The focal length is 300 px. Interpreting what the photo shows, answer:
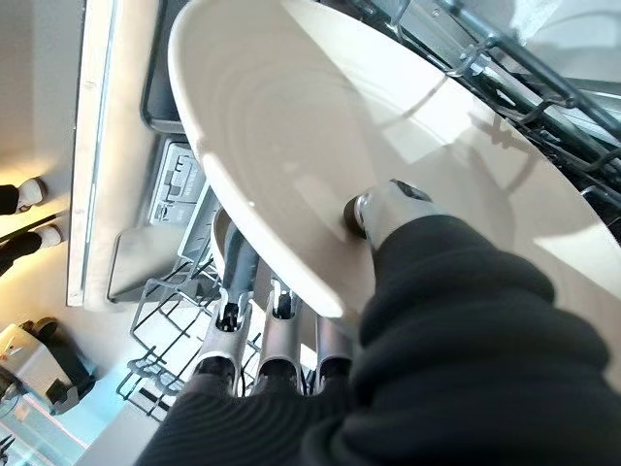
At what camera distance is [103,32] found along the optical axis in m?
0.221

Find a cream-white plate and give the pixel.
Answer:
(291,145)

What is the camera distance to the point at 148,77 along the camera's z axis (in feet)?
0.826

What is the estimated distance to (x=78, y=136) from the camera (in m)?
0.283

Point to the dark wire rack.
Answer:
[155,302]

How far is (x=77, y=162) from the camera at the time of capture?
30.2cm

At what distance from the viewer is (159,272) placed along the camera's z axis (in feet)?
1.559
